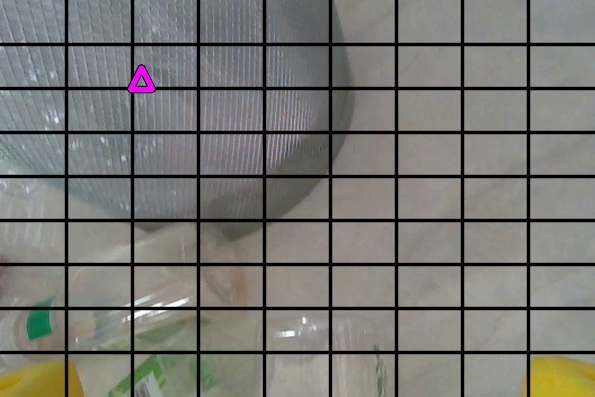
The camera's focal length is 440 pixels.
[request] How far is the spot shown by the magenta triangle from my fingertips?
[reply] 14.3 cm.
